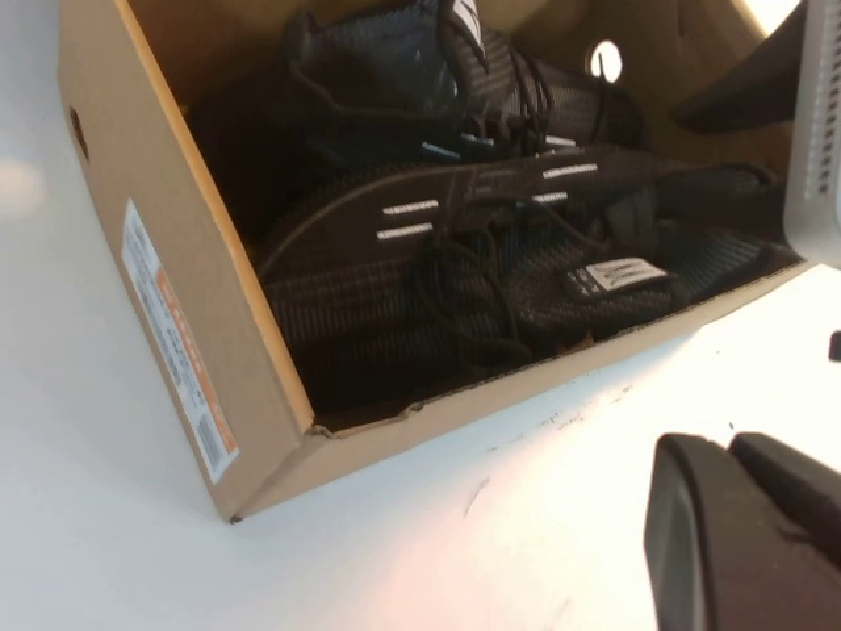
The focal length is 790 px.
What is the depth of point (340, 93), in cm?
35.6
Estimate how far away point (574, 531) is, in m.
0.405
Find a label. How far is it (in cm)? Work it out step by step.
Location: (178, 342)
Endpoints: (125, 217), (225, 469)
Span in the image = sqrt((225 - 125)^2 + (469 - 217)^2) = 271 px
Actual span ≈ 10.8 cm
Distance from the camera = focal length * actual span / span in the image = 790 * 10.8 / 271 = 31.5 cm
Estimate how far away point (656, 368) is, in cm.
47.4
